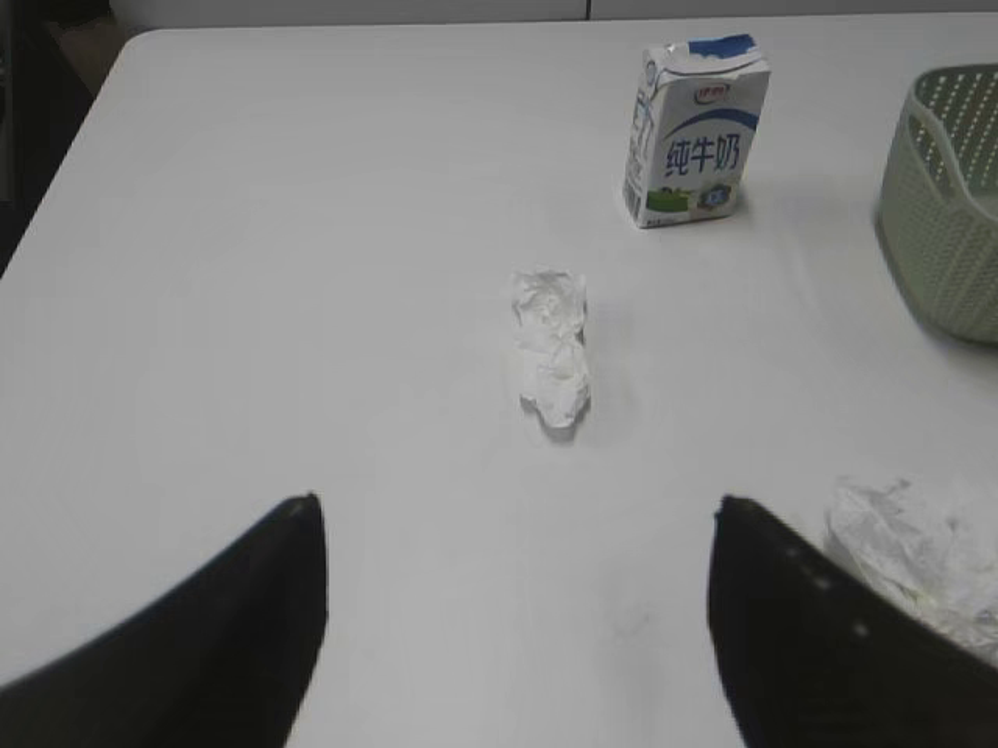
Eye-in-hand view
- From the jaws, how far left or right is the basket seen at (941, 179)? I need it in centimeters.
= right: 24
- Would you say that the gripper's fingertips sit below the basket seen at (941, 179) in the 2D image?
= yes
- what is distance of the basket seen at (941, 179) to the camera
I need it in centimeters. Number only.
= 43
